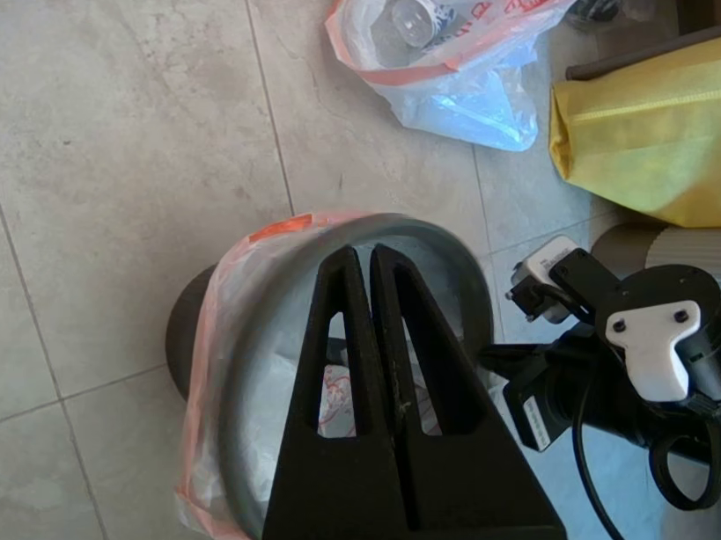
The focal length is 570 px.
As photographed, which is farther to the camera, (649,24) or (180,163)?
(649,24)

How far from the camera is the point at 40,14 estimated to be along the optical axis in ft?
1.82

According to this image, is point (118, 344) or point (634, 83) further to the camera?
point (634, 83)

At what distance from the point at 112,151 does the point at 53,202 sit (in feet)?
0.27

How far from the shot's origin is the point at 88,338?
578 mm

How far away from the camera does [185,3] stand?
62.9cm

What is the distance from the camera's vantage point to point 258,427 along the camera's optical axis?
1.200 ft

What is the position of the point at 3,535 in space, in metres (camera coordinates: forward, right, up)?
(0.540, -0.361, -0.269)

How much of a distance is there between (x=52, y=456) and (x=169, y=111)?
1.277ft

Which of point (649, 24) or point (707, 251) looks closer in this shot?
point (707, 251)

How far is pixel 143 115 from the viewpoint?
0.61 m

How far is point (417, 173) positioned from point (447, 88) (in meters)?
0.17

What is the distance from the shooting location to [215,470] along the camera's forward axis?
34.7cm

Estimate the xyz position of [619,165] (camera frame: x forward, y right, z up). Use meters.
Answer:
(0.862, 0.373, 0.150)

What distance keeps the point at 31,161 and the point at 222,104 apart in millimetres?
213

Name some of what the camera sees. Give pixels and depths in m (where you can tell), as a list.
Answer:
- yellow bag (705, 123): 0.769 m
- black bin (184, 333)

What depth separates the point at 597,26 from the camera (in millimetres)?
933

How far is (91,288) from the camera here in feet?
1.90
